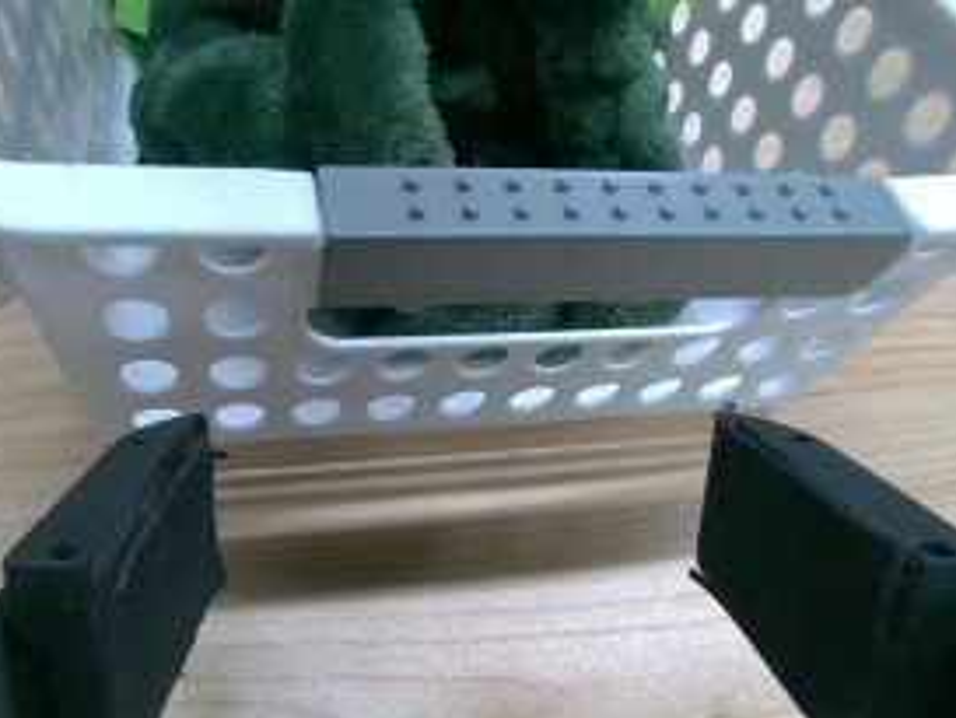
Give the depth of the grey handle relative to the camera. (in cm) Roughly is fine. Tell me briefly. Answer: The depth of the grey handle is 9 cm.
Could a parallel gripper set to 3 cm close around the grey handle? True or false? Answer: true
